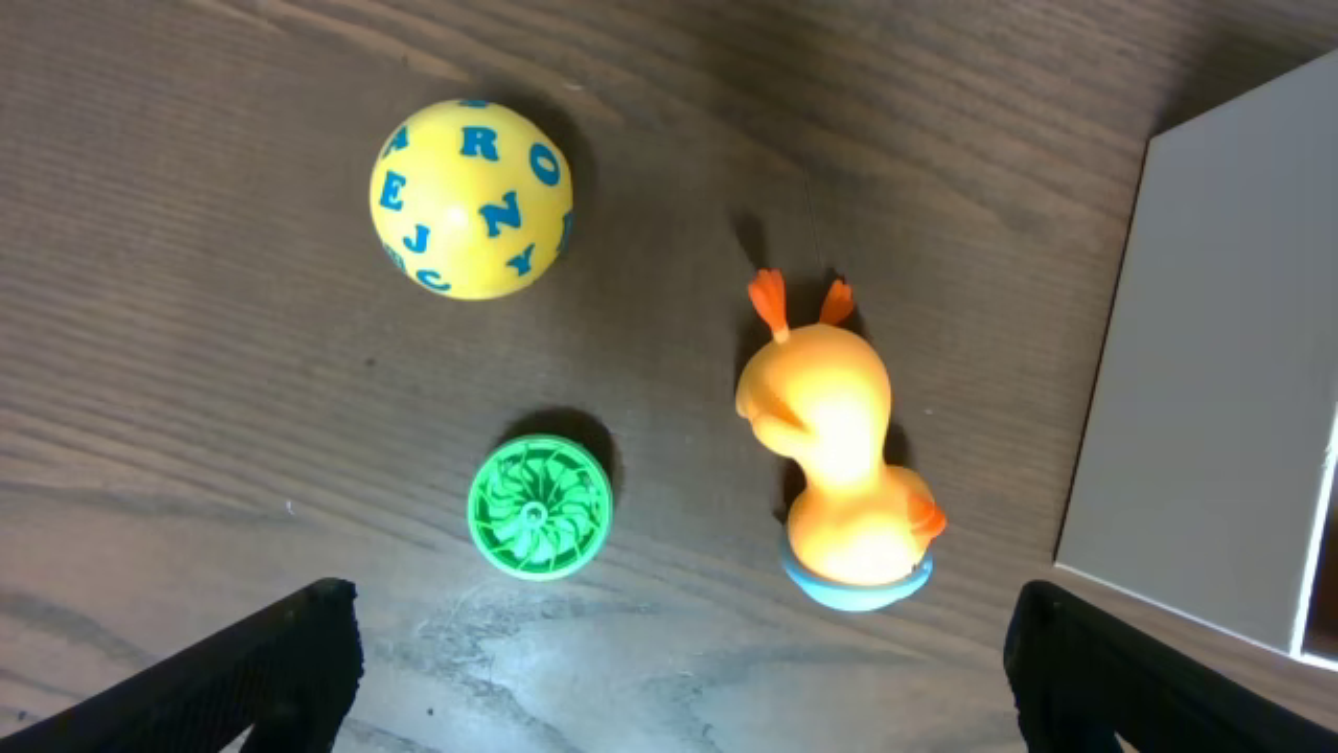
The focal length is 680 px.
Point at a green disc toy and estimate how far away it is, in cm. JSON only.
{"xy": [540, 492], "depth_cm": 24.0}
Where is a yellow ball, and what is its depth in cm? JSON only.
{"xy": [471, 174], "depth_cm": 20.2}
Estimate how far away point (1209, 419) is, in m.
0.220
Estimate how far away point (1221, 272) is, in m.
0.232
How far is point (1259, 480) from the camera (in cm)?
19.8
